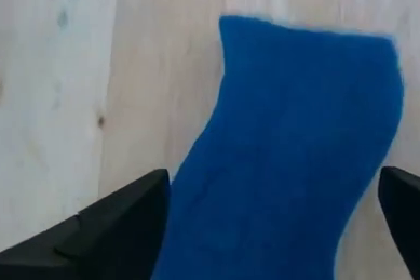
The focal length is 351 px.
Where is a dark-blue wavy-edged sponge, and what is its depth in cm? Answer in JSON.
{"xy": [285, 163], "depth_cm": 12.9}
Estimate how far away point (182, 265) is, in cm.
12.7
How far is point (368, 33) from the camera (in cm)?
13.7
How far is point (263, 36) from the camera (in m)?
0.138
